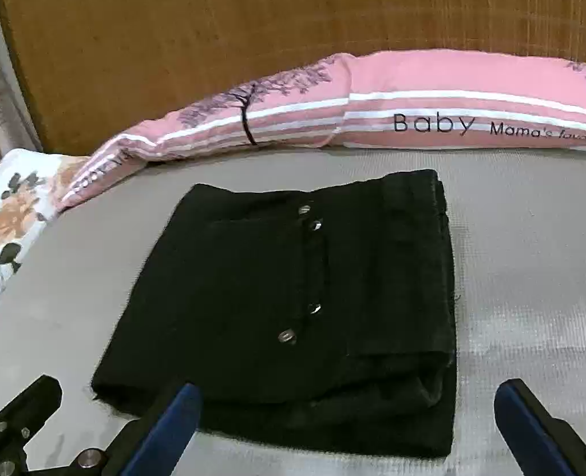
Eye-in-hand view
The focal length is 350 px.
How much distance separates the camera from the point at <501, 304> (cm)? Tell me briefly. The point at <501, 304> appears at a camera distance of 22.1 centimeters.
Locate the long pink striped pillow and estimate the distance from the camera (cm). <408, 121>, 38.7 centimeters
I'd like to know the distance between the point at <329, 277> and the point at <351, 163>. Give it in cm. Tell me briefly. distance from the point at <329, 277> to the point at <351, 163> is roughly 21.7 centimeters
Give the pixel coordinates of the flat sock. I don't see the flat sock anywhere in the frame.
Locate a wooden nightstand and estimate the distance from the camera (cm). I don't see a wooden nightstand.
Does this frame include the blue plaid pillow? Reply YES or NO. NO
